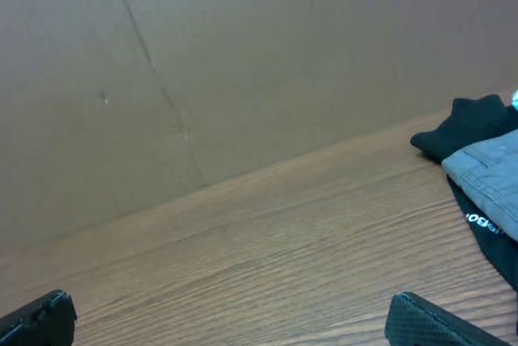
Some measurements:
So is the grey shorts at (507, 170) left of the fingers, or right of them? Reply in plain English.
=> Compared with the jaws, the grey shorts at (507, 170) is off to the right.
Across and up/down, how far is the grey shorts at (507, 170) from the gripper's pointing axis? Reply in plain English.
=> To center the grey shorts at (507, 170) on the tool axis, the gripper moves 10.9 in to the right and 2.1 in down.
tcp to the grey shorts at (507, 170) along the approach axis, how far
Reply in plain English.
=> Along the gripper's pointing direction, the grey shorts at (507, 170) lies ahead of the fingertips by 9.5 in.
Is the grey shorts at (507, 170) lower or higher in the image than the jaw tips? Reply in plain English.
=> The grey shorts at (507, 170) is higher in the image.
